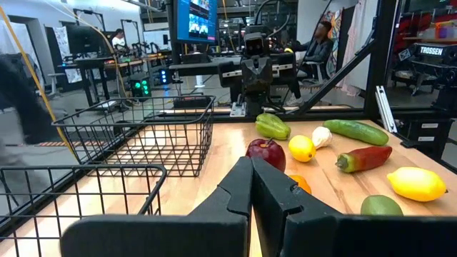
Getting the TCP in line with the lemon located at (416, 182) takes 10.5 inches right and 5.3 inches down.
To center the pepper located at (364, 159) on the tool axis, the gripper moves 9.6 inches right and 5.7 inches down.
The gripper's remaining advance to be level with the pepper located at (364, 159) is 11.6 inches.
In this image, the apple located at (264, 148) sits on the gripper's right.
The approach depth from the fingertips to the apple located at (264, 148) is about 10.0 inches.
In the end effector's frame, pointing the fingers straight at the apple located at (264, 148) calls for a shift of 1.8 inches right and 4.1 inches down.
